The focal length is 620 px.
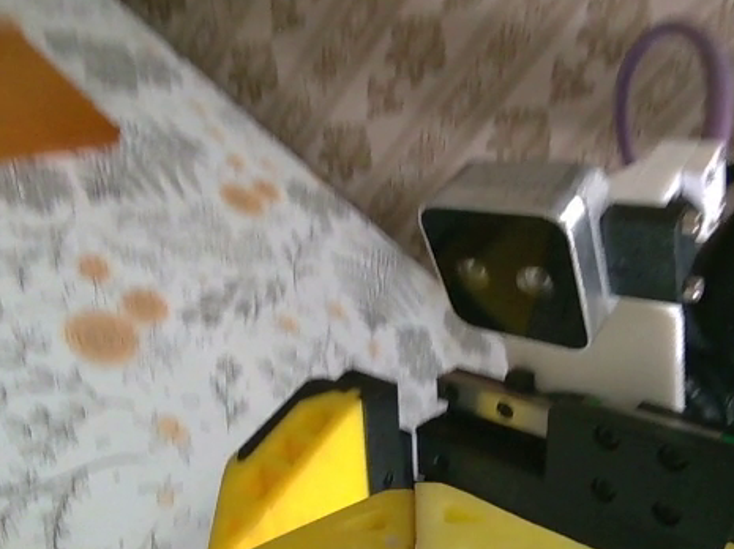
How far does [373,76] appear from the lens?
0.66 metres

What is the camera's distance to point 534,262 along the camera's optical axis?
13.6 centimetres

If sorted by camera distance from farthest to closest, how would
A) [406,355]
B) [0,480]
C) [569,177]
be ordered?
1. [406,355]
2. [0,480]
3. [569,177]

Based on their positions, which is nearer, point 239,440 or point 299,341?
point 239,440

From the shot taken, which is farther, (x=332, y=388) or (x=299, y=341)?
(x=299, y=341)

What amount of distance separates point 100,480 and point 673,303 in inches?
10.60

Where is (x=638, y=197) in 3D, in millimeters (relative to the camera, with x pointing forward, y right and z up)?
(135, 61, 17)

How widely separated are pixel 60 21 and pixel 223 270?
0.31 metres

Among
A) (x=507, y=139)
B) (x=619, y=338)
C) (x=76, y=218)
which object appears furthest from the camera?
(x=507, y=139)

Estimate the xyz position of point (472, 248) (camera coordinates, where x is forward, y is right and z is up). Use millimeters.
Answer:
(146, 25, 6)

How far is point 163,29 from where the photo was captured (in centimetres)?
74.1

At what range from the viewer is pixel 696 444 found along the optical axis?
13.8cm

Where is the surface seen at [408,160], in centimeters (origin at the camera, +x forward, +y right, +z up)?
(67.6, 4.6, 12.5)

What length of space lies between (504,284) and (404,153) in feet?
1.79

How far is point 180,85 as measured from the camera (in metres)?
0.63

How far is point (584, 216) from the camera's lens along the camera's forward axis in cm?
12.9

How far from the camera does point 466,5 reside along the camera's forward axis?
1.986ft

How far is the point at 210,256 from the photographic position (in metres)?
0.46

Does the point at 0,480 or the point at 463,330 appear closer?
the point at 0,480

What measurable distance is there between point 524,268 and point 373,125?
0.56m

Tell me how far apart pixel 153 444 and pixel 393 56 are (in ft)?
1.55

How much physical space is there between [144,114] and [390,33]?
0.26 meters

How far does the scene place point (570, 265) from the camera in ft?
0.43
